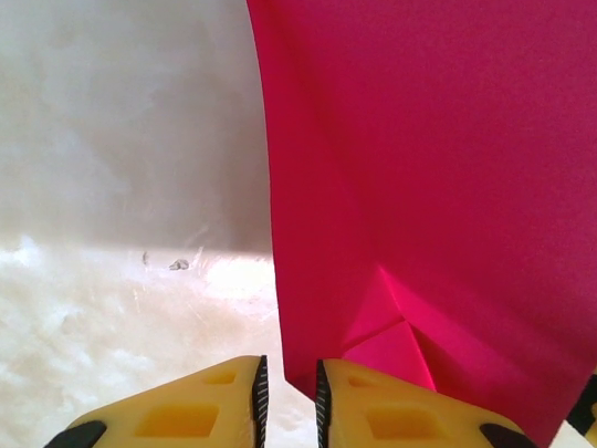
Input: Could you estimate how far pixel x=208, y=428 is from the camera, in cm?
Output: 6.9 cm
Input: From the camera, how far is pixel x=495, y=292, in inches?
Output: 4.7 in
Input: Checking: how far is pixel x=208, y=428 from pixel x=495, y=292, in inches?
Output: 3.4 in
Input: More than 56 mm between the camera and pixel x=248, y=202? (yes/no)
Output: yes
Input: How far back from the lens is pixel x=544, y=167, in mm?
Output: 107 mm
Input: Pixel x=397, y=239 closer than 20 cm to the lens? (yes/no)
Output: yes
